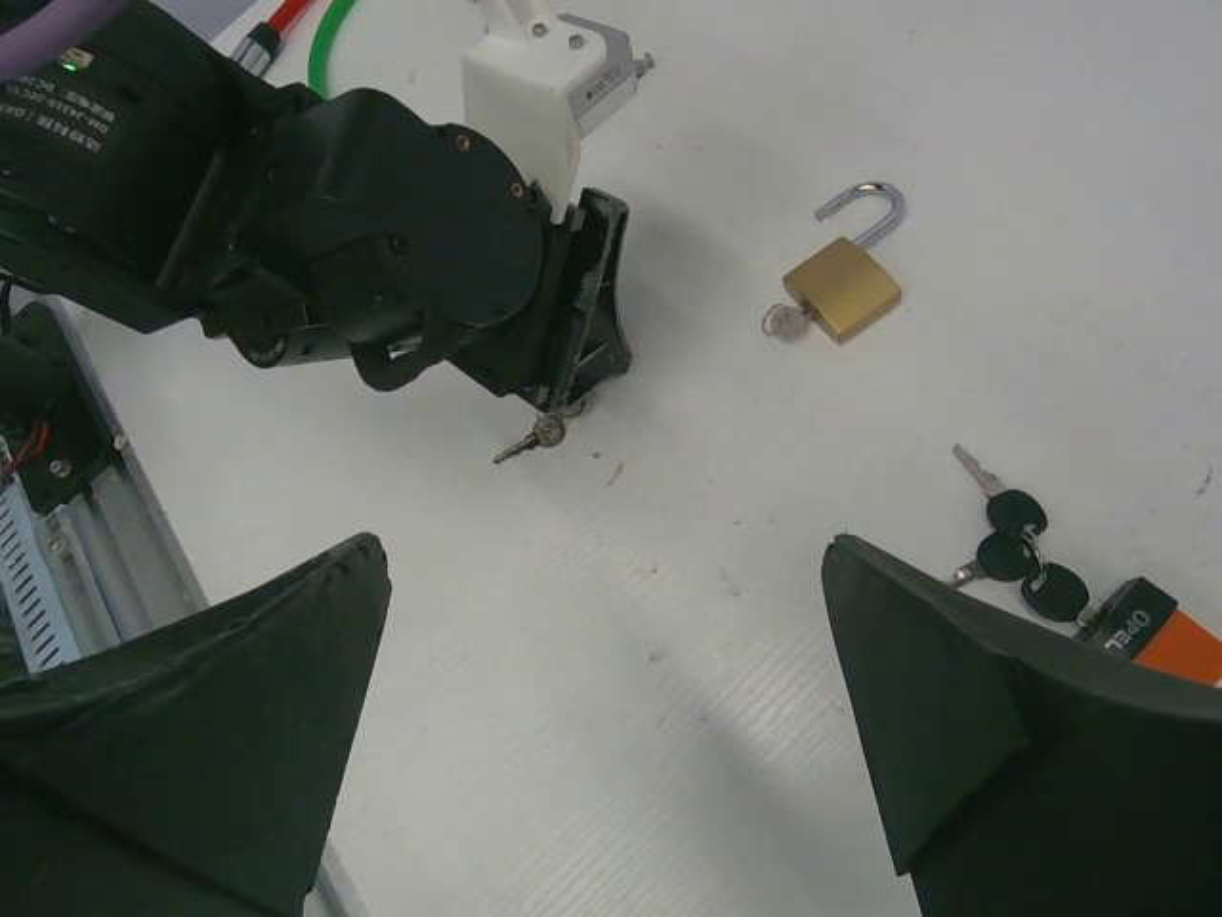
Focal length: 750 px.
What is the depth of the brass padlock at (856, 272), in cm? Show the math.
Physical span: about 4.8 cm
Edges: (818, 253), (900, 294)
Apparent span = sqrt((900 - 818)^2 + (294 - 253)^2) = 92 px
Depth = focal length * physical span / apparent span = 750 * 4.8 / 92 = 39.1 cm
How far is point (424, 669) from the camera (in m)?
0.39
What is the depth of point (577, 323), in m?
0.33
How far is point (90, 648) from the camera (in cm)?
46.4
